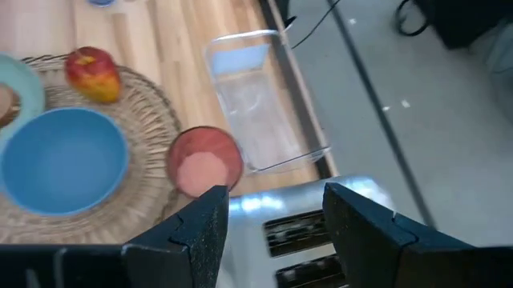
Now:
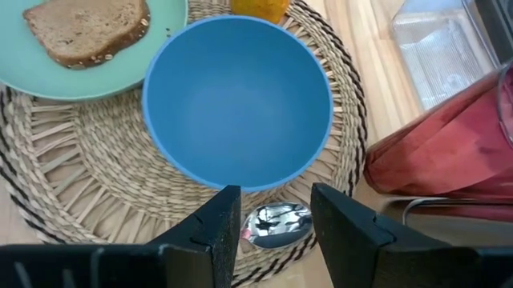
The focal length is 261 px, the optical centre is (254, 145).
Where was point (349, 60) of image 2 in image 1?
[175, 113]
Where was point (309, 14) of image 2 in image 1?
[146, 85]
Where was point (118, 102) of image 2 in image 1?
out of view
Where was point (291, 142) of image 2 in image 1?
[112, 179]
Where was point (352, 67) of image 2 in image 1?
[176, 118]
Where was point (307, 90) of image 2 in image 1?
[119, 146]
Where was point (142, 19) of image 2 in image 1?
[13, 107]
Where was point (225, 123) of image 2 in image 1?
[73, 172]
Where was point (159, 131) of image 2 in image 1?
[11, 187]
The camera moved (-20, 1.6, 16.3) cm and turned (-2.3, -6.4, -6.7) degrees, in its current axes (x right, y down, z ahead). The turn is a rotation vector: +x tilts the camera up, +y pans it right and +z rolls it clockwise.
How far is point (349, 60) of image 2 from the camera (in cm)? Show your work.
Match in image 1: (175, 113)
Lens distortion: small
Corrected for the turn = (175, 113) rotated by (2.3, 6.4, 6.7) degrees = (210, 96)
Parallax in x = 210 - 349 = -139 px
Pixels from centre = 210 - 254 = -44 px
Depth = (focal length * move right - pixels from centre * move ahead) / parallax = (261 * (-20) - (-44) * 16.3) / (-139) = (-5220 - (-717.2)) / (-139) = -4502.8 / (-139) = 32.4 cm
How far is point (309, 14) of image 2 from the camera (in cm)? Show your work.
Match in image 1: (146, 85)
Lens distortion: small
Corrected for the turn = (146, 85) rotated by (2.3, 6.4, 6.7) degrees = (186, 66)
Parallax in x = 186 - 309 = -123 px
Pixels from centre = 186 - 254 = -68 px
Depth = (focal length * move right - pixels from centre * move ahead) / parallax = (261 * (-20) - (-68) * 16.3) / (-123) = (-5220 - (-1108.4)) / (-123) = -4111.6 / (-123) = 33.4 cm
